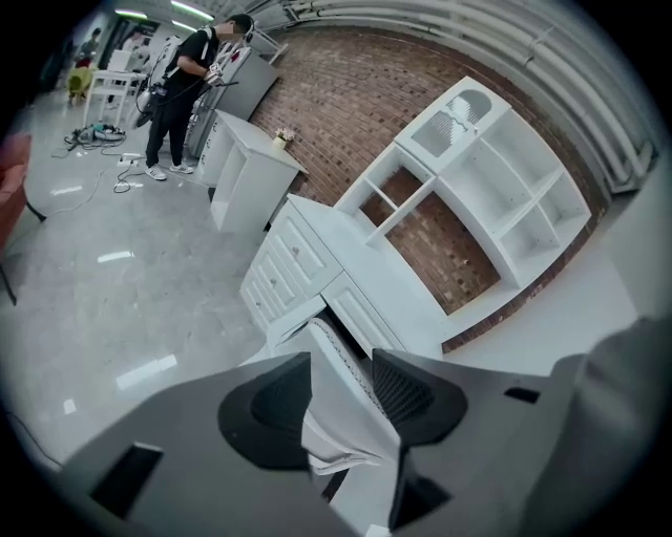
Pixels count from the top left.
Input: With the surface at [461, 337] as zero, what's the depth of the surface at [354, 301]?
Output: -39.3 cm
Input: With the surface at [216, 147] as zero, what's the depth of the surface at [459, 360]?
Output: -23.2 cm
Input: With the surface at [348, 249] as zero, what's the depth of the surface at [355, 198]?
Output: 26.7 cm
